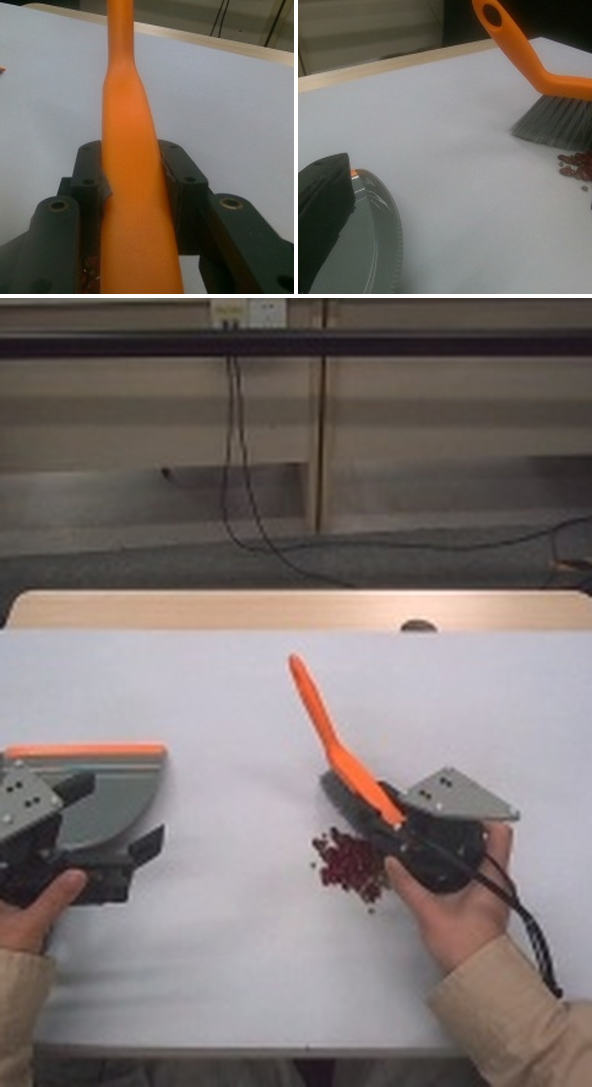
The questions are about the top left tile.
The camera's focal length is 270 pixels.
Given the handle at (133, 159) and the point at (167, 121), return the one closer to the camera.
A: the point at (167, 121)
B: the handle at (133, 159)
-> B
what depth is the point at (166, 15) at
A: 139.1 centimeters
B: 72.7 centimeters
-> A
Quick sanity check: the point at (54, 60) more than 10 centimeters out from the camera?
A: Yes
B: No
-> A
